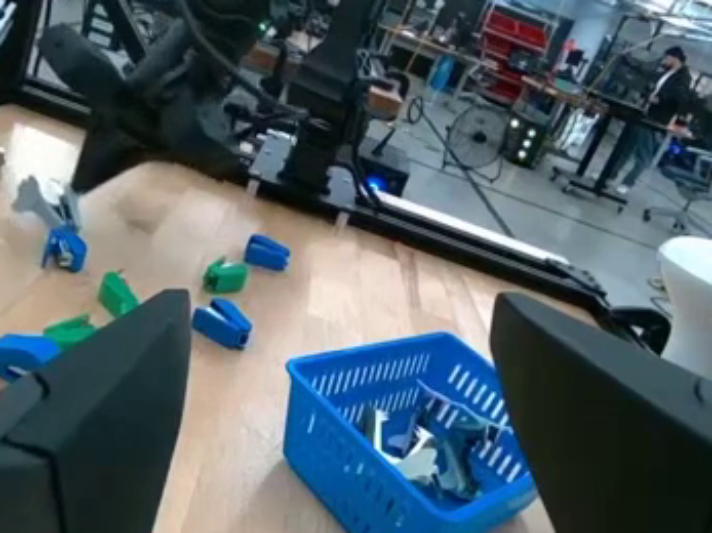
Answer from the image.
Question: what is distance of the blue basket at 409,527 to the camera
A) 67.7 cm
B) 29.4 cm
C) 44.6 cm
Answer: B

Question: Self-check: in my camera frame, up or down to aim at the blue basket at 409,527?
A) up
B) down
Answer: B

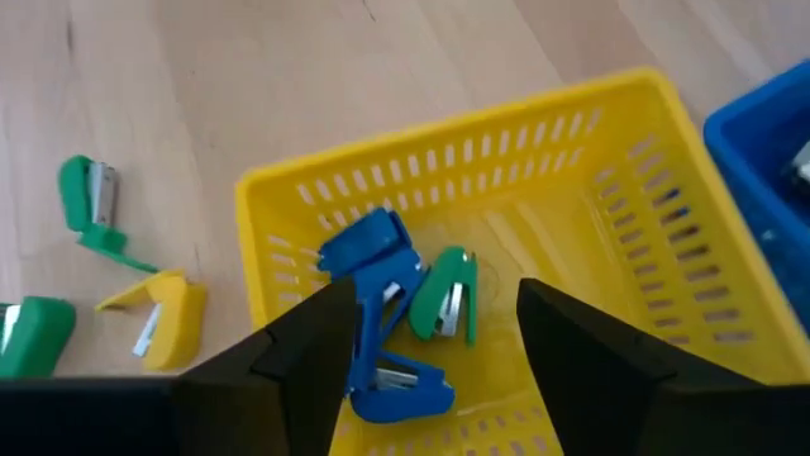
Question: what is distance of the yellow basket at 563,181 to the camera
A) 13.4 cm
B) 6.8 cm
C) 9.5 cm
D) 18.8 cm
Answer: D

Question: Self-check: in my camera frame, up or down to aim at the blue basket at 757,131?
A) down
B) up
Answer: B

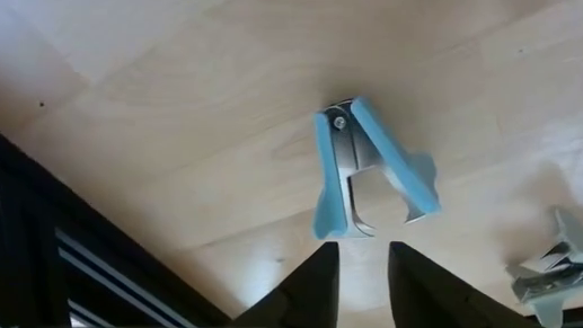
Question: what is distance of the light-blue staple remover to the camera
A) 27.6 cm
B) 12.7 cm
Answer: B

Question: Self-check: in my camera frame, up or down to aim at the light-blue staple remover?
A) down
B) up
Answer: B

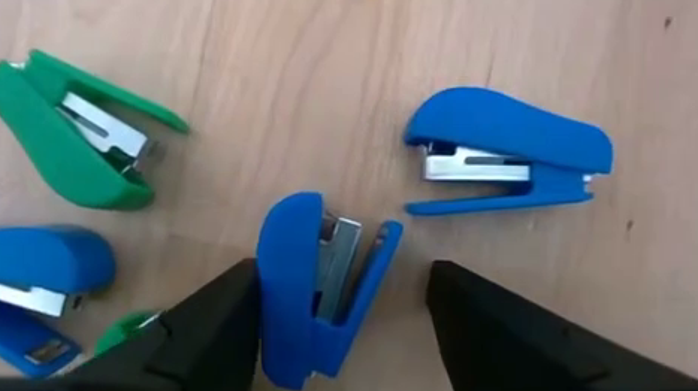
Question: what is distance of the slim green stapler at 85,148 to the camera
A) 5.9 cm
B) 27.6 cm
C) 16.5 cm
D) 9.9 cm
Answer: D

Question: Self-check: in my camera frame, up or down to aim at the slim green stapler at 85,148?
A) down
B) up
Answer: B

